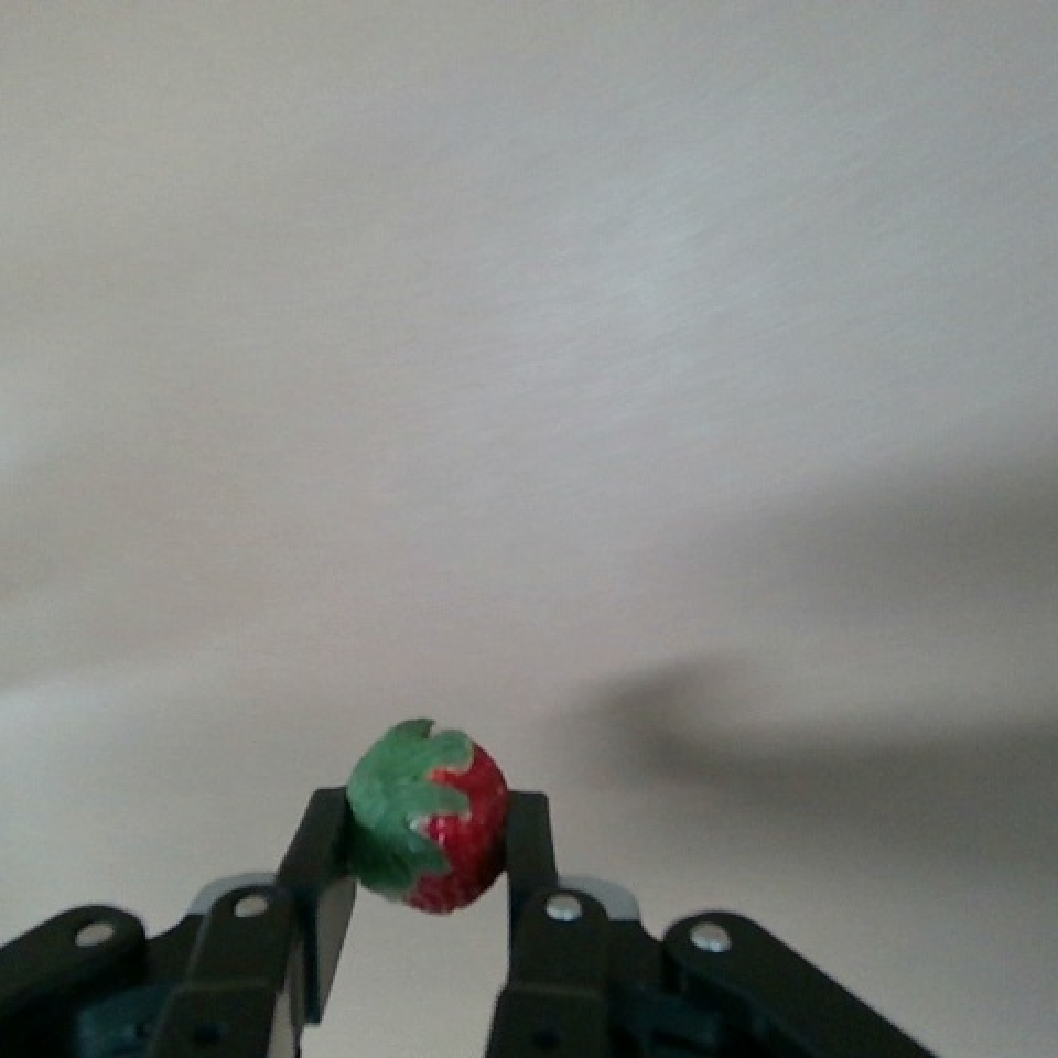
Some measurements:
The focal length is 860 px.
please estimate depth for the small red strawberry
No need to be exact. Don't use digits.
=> One hundred forty-five millimetres
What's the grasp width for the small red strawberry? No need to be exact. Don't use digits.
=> Twenty-seven millimetres
